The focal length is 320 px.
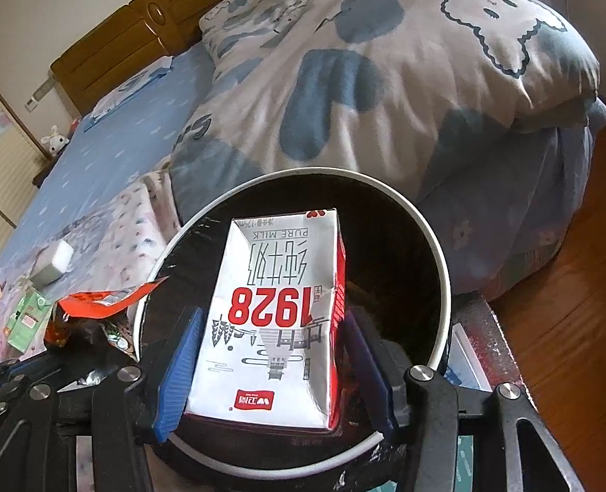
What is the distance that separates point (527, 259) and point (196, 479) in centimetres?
62.3

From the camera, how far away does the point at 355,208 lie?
22.0 centimetres

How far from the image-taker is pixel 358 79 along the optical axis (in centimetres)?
27.3

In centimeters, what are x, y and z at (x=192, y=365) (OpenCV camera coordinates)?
(-3.6, 4.0, 9.5)

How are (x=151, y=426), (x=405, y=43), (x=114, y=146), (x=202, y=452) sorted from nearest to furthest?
(x=151, y=426) → (x=202, y=452) → (x=405, y=43) → (x=114, y=146)

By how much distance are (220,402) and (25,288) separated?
0.55 metres

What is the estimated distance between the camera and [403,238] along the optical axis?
190 millimetres

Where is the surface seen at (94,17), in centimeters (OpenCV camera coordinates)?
(-141.9, -159.4, 141.7)

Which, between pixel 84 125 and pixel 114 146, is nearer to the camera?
pixel 114 146

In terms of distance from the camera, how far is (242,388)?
0.09 m

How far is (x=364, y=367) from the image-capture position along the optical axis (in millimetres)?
88

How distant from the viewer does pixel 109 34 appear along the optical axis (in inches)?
59.67

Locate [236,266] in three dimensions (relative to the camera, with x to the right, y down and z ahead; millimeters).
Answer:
(-25, 8, 119)

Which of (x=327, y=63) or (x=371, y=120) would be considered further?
(x=327, y=63)

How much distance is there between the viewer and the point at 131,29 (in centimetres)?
154.4

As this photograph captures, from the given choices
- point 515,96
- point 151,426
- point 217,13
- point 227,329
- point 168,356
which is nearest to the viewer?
point 151,426

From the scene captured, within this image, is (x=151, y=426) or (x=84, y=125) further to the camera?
(x=84, y=125)

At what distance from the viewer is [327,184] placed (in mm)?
222

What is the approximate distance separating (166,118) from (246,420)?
999 millimetres

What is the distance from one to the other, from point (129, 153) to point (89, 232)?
53.5 cm

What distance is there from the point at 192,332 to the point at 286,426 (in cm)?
4.4

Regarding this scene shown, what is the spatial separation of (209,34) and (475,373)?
1625 millimetres

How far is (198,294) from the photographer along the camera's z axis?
0.24 m
